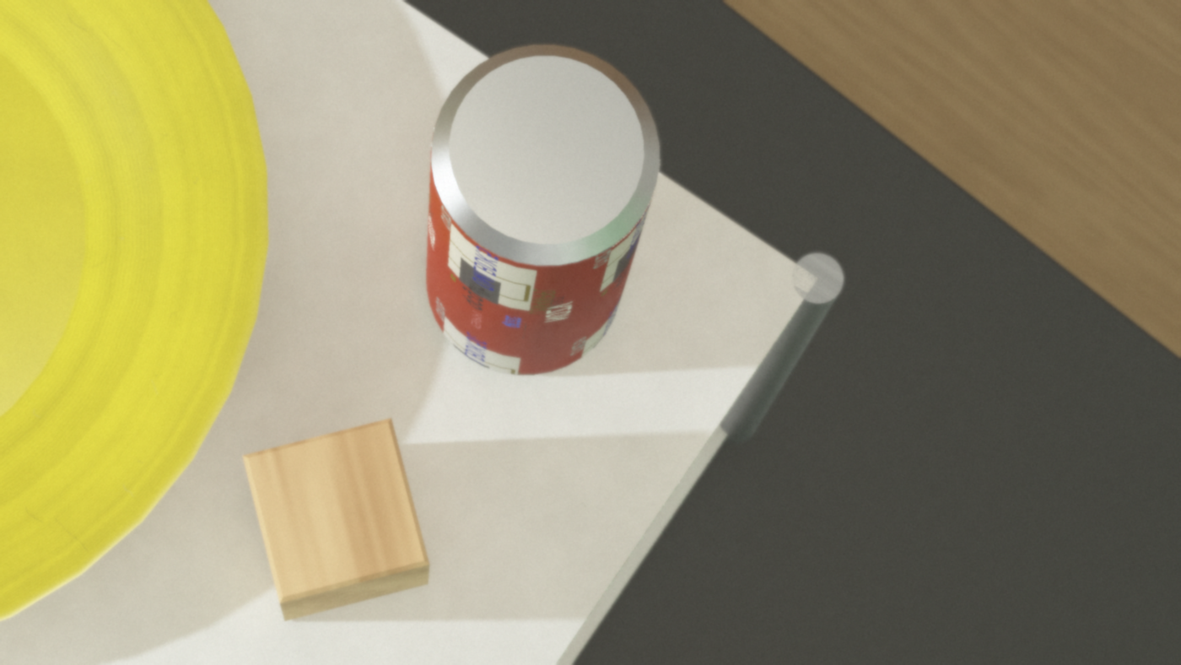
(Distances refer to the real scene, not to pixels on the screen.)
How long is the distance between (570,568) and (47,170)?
0.177 metres

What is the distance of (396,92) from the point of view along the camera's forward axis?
859mm

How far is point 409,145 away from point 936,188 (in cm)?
28.5

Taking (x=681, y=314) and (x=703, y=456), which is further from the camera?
(x=703, y=456)

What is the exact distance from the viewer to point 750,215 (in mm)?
1079

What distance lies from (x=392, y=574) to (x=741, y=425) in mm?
259

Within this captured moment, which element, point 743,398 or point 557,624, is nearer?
point 557,624

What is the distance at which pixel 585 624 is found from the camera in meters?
1.034

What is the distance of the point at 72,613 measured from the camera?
823mm

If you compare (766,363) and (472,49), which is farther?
(766,363)

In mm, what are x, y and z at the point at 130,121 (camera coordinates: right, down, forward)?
(-124, -57, 842)

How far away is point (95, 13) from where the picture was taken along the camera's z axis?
33.25 inches

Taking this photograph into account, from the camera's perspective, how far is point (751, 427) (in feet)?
3.393

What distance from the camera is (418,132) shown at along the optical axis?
0.857m

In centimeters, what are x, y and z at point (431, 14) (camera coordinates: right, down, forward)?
(-5.5, -11.0, 108.7)

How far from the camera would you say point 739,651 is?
1046 mm

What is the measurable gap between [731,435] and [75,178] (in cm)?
28.8
